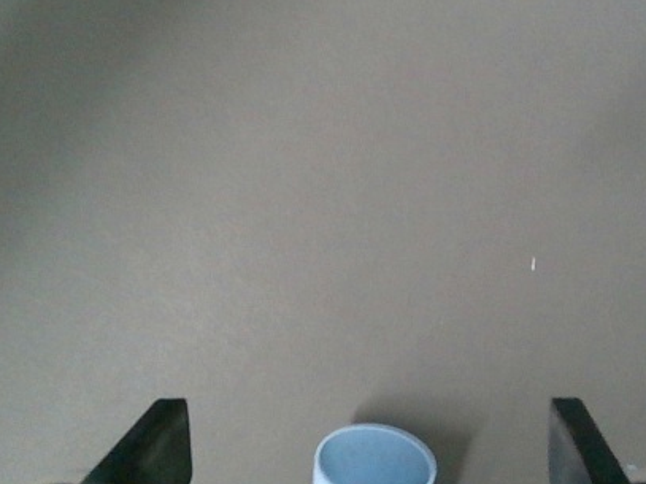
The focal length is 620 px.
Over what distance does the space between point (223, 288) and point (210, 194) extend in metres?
0.068

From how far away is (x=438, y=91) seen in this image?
39.3cm

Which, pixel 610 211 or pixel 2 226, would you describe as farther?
pixel 2 226

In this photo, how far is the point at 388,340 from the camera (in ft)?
1.419

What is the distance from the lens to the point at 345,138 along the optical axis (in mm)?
413

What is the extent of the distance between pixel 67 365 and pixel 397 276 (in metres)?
0.262

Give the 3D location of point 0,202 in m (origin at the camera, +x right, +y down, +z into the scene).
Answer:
(-0.236, -0.030, 0.482)

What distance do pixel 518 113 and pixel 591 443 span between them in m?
0.298

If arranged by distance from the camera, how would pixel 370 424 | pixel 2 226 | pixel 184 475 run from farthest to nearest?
pixel 2 226 > pixel 370 424 > pixel 184 475

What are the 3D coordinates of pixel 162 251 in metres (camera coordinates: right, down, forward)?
(-0.113, 0.006, 0.459)

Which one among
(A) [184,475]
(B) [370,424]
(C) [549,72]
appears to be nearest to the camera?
(A) [184,475]

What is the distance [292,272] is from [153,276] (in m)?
0.104

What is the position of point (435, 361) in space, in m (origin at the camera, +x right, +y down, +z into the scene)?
(0.079, 0.083, 0.427)

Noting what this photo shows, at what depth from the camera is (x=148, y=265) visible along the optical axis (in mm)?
464

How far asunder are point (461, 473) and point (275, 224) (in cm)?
22.1

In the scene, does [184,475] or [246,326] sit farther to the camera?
[246,326]

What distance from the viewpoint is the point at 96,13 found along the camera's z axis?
438mm

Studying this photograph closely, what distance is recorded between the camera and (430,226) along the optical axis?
41.1 centimetres

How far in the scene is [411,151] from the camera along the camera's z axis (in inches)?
15.93

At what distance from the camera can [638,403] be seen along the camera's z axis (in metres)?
0.400

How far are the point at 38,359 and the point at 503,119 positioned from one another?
0.388m

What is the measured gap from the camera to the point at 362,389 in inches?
17.45

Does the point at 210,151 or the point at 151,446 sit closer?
the point at 151,446
